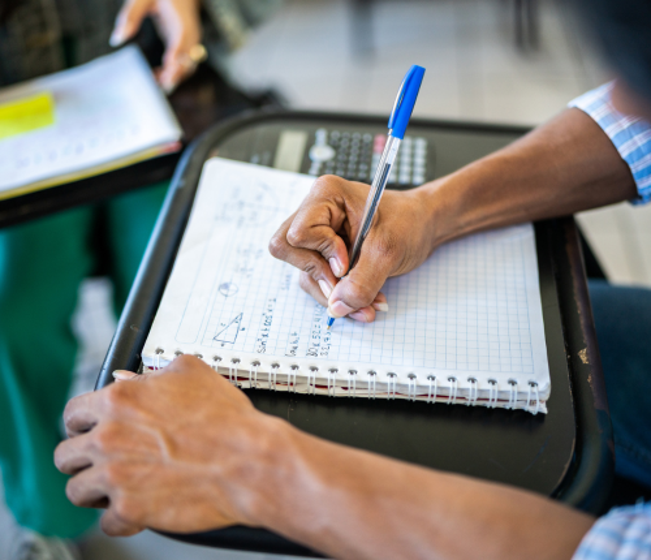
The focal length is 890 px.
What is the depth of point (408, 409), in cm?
47.3
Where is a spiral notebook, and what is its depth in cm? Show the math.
Pixel: (380, 357)
Edge pixels: (173, 275), (544, 349)
Span in pixels = sqrt((544 - 173)^2 + (349 - 275)^2) = 378 px
Real span: about 21.1 cm
Depth = focal length * real span / span in pixels = 890 * 21.1 / 378 = 49.7 cm
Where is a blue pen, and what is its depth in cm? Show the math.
Pixel: (388, 158)
Edge pixels: (328, 327), (417, 67)
Span in pixels = sqrt((417 - 328)^2 + (327 - 67)^2) = 275 px
Real span: about 14.8 cm
Depth = focal length * real span / span in pixels = 890 * 14.8 / 275 = 47.9 cm
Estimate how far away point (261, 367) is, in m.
0.473
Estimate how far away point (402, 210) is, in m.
0.525
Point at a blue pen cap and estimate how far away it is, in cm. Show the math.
Pixel: (405, 100)
Edge pixels: (395, 137), (417, 67)
Span in pixels = sqrt((417 - 395)^2 + (137 - 67)^2) = 73 px
Real span: about 3.9 cm
Depth = focal length * real span / span in pixels = 890 * 3.9 / 73 = 47.5 cm
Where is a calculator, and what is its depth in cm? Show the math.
Pixel: (333, 153)
Edge pixels: (224, 142), (432, 160)
Span in pixels = sqrt((432 - 224)^2 + (160 - 142)^2) = 209 px
Real span: about 14.7 cm
Depth = focal length * real span / span in pixels = 890 * 14.7 / 209 = 62.6 cm
